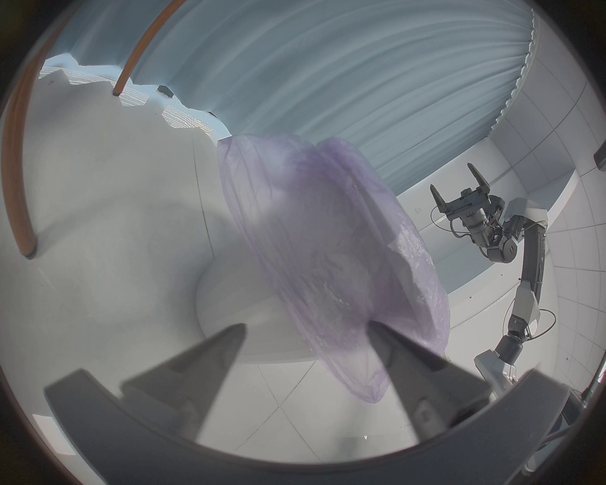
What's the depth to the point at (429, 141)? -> Maybe 1069 millimeters.
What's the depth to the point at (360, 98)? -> Maybe 584 millimeters.
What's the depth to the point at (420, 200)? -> Maybe 1929 millimeters.
